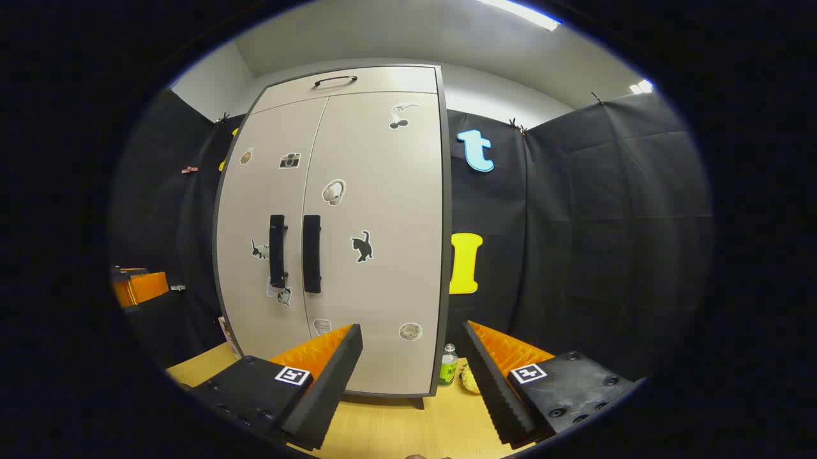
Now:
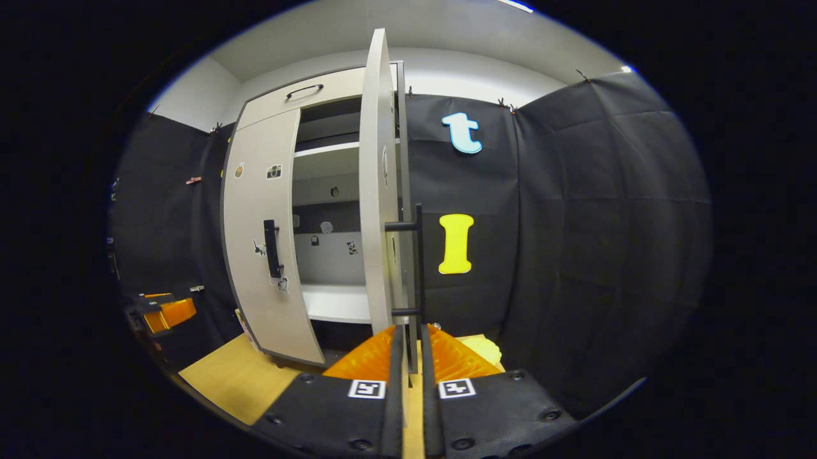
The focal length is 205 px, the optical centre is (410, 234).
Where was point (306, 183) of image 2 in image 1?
hidden
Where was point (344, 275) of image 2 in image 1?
hidden
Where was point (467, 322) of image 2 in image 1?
hidden
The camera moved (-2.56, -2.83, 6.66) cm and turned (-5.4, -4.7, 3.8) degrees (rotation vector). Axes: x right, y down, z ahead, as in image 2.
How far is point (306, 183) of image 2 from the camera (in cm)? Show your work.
Match in image 1: hidden, so can't triangulate
Depth by eye ≈ 69.1 cm
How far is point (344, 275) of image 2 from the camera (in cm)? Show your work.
Match in image 1: hidden, so can't triangulate
Depth by eye ≈ 71.5 cm
